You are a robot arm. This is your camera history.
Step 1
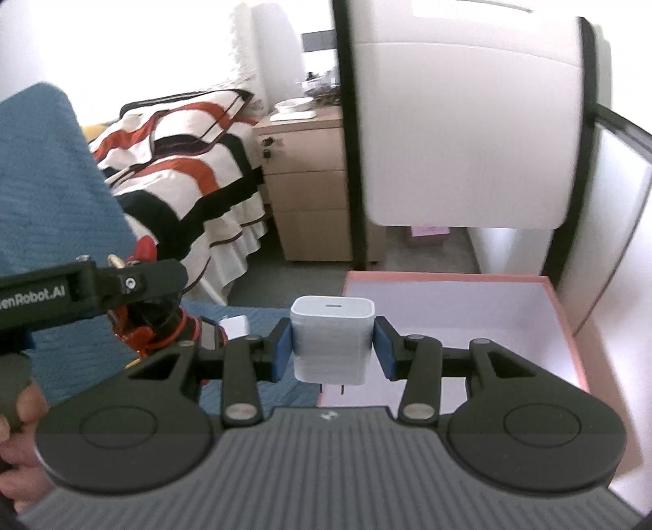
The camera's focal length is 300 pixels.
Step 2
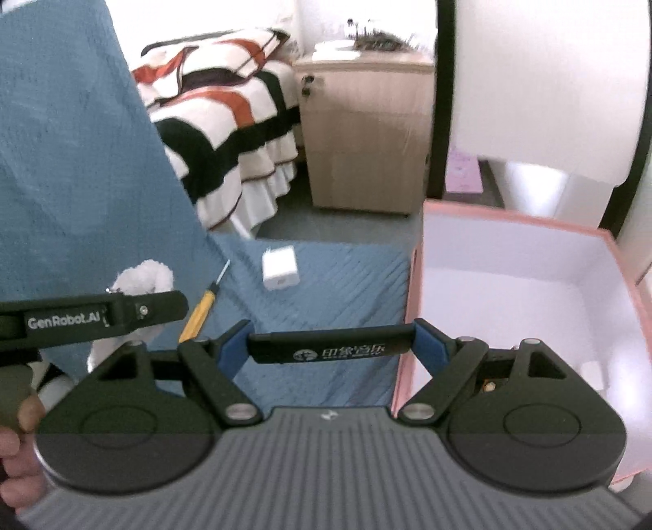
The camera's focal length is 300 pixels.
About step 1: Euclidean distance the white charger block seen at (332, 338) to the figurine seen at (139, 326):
121 millimeters
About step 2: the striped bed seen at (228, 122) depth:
658 millimeters
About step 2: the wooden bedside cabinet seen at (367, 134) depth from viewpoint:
916 millimeters
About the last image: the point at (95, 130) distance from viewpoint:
292 millimeters
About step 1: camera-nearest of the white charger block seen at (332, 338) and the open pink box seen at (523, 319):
the white charger block
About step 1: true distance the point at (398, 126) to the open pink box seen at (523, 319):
373 millimeters
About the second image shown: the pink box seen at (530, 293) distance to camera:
401 millimeters
